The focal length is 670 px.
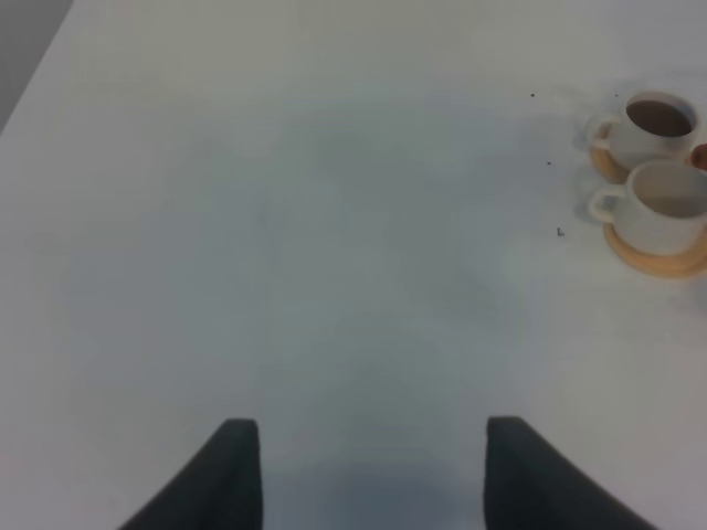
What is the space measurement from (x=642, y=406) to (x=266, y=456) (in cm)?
21.4

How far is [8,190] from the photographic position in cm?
48.2

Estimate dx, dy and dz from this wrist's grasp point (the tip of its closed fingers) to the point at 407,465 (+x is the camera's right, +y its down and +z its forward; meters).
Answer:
(0.022, 0.076, 0.240)

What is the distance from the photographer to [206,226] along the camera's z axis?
46.0cm

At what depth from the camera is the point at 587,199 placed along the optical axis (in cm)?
47.7

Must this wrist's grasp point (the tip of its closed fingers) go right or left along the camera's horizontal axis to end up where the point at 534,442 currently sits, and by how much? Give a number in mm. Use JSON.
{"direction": "right", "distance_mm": 25}

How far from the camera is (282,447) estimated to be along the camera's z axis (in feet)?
1.210

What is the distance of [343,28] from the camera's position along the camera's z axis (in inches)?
23.11

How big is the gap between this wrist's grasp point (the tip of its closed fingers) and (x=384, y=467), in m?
0.252

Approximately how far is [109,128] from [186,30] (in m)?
0.128

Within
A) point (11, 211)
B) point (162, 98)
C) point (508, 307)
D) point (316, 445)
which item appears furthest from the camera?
point (162, 98)

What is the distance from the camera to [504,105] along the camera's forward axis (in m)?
0.531

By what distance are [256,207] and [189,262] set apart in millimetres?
63

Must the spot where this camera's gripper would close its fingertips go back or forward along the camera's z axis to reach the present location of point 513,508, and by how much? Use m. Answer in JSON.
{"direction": "back", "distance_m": 0.020}

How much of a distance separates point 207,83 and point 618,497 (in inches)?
16.56

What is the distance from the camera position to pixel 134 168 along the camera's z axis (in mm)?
493

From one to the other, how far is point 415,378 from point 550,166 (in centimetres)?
20.3

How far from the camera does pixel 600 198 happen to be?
1.453 feet

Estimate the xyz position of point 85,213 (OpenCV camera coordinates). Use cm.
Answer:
(-18.9, -3.9, 46.8)

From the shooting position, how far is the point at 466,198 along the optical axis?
47.7cm

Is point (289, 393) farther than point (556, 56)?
No

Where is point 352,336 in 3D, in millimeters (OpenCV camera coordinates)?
(-4, 41, 410)

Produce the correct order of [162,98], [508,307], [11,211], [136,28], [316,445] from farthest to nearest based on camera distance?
[136,28]
[162,98]
[11,211]
[508,307]
[316,445]

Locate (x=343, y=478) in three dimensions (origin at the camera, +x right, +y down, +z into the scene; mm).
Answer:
(-9, 112, 359)

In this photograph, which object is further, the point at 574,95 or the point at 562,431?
the point at 574,95

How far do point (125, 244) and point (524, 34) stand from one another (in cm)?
37.5
